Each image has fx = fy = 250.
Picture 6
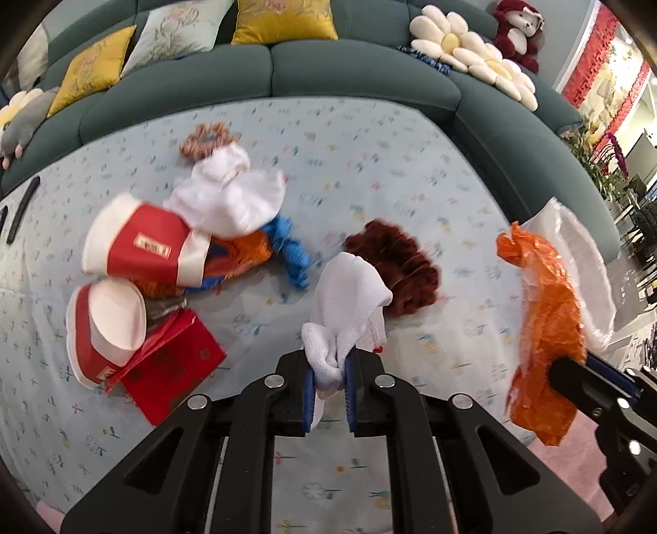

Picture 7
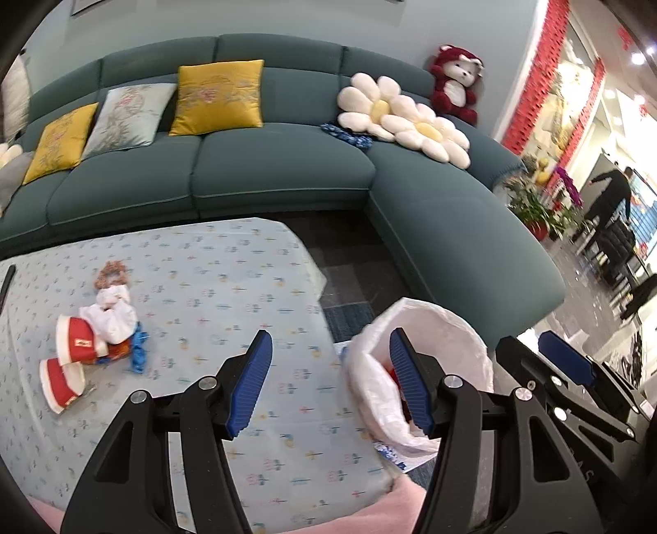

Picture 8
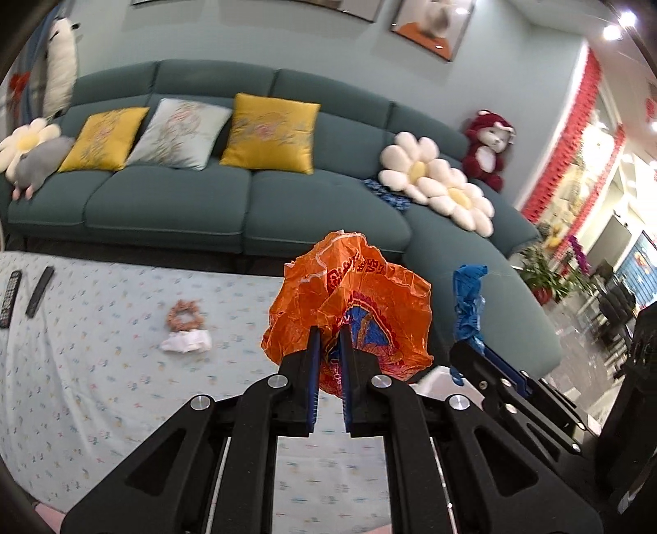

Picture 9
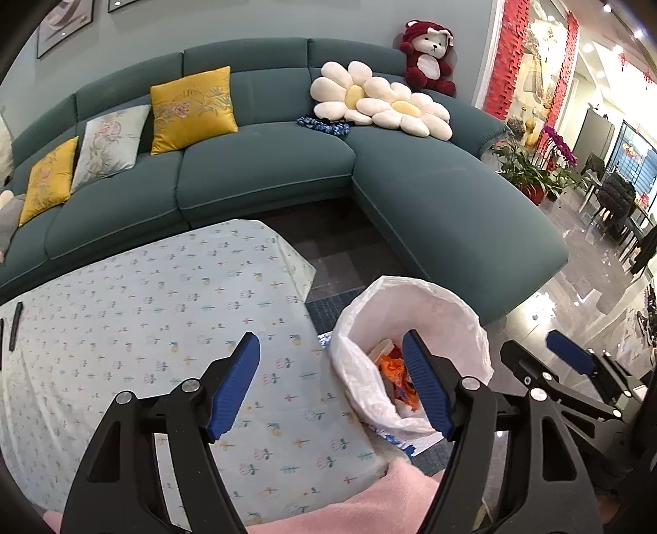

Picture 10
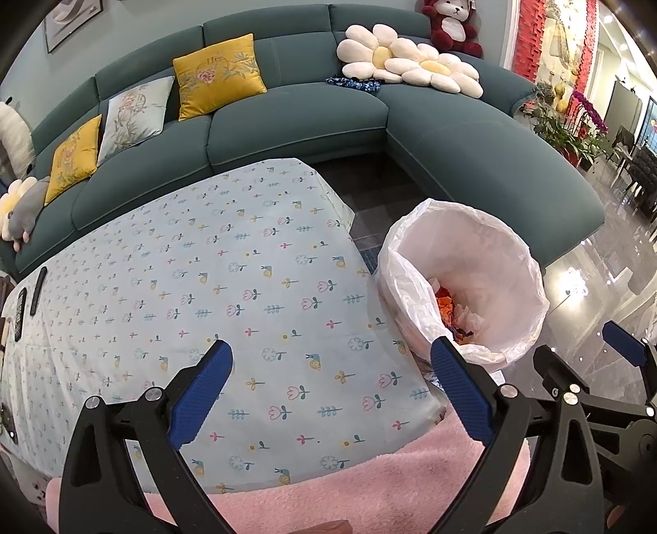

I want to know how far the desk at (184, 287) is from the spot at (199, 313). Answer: 5.5 centimeters
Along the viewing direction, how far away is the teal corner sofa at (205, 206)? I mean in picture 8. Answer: 81.2 centimeters
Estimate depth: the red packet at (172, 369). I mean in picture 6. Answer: 14.6 centimeters
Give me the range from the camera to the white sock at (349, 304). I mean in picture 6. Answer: 10.6 centimeters
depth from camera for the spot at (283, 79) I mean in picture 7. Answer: 104.3 centimeters
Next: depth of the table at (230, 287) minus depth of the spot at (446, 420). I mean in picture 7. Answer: 33.3 centimeters
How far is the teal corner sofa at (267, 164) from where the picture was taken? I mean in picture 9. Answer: 83.9 centimeters
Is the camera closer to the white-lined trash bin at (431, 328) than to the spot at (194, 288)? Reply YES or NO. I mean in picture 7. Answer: NO
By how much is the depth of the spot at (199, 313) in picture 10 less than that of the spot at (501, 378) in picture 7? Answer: 52.4 centimeters
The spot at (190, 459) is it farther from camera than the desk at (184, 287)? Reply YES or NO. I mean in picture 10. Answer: NO
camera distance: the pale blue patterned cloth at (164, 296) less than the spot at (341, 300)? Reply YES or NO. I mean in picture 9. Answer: YES
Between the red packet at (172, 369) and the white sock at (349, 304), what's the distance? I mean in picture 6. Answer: 14.1 centimeters
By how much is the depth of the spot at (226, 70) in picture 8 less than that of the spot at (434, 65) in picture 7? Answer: 27.8 centimeters
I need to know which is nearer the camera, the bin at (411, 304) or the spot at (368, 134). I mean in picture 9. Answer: the bin at (411, 304)
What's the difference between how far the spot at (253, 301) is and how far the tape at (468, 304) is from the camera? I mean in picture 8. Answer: 36.5 centimeters
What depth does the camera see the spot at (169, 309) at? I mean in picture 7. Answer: 34.0 centimeters
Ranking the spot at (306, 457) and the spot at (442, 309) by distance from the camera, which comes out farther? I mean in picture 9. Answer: the spot at (442, 309)
